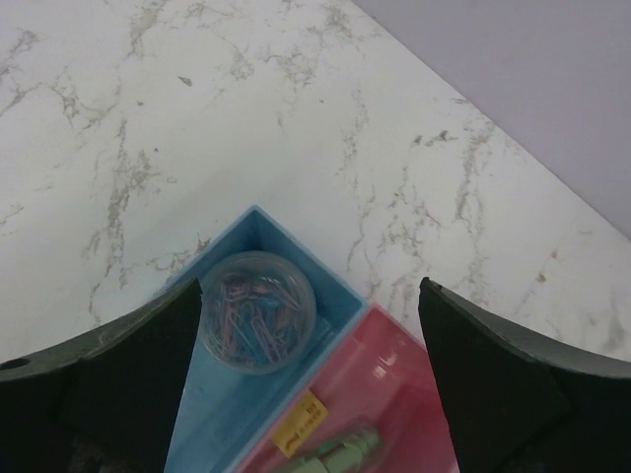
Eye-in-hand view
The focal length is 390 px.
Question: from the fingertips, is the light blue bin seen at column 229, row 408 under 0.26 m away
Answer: yes

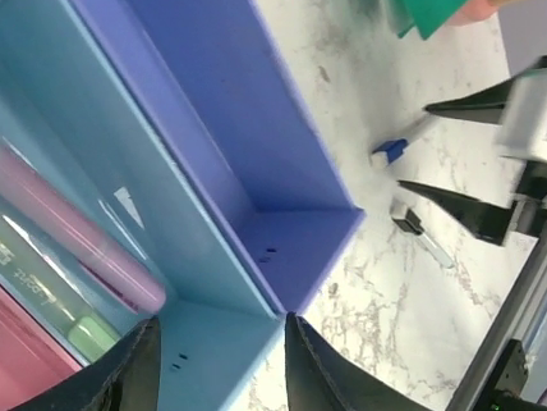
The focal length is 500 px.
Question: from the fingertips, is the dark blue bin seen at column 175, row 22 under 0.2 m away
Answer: yes

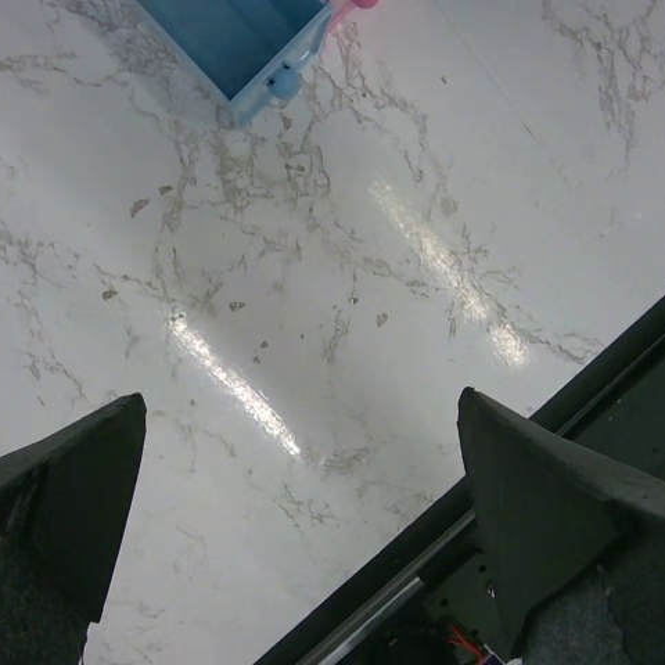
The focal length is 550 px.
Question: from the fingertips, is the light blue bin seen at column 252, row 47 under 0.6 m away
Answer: yes

